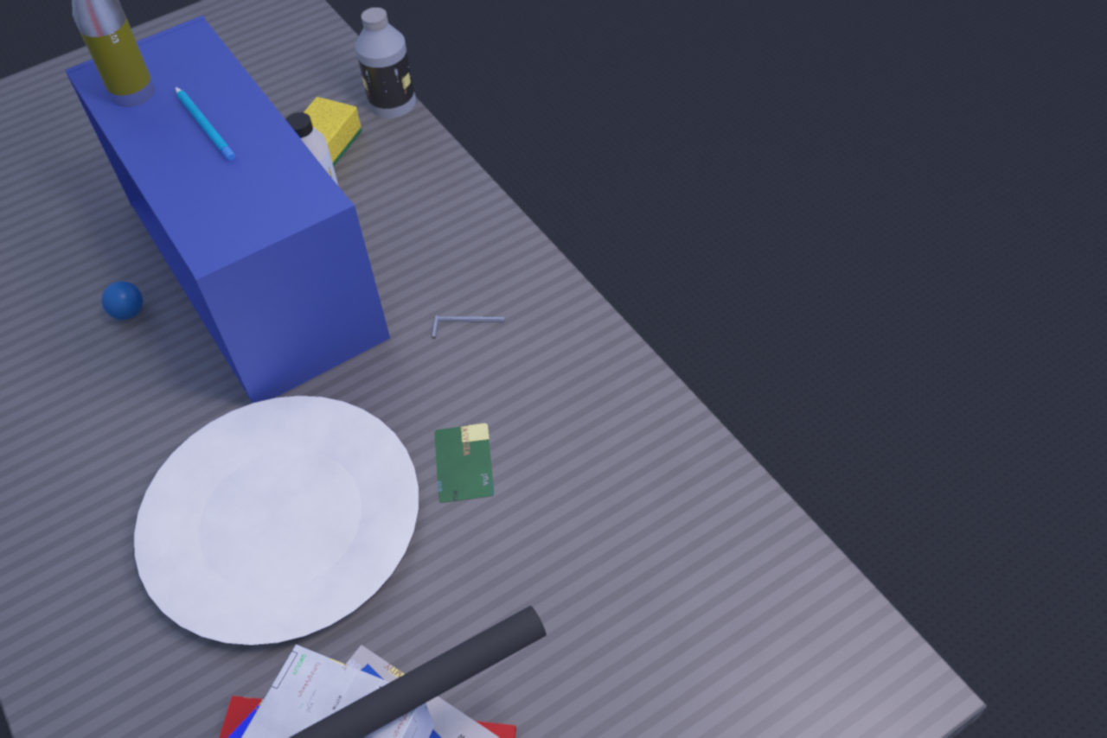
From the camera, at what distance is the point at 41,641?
3.297ft

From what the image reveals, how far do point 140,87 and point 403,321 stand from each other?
359mm

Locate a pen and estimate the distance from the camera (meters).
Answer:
(205, 124), 1.113 meters

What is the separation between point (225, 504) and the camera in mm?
1078

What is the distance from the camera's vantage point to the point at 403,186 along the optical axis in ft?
4.412

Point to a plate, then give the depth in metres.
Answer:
(276, 520), 1.064 metres

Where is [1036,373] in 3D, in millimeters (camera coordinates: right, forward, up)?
(947, 2179, -9)

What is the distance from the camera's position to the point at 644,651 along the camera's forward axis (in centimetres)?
96.9

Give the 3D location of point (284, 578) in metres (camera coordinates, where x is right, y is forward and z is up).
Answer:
(-0.248, 1.026, -0.193)

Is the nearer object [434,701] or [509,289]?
[434,701]

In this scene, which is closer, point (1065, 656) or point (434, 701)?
point (434, 701)

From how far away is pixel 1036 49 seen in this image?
9.129 feet

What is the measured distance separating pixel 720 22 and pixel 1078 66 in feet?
2.913

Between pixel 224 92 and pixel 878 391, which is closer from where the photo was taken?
pixel 224 92

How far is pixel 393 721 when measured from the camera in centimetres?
79.3

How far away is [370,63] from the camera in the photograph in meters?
1.358

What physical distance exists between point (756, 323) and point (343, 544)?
141.7cm

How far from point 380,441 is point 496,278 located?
0.816 ft

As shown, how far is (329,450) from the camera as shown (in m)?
1.108
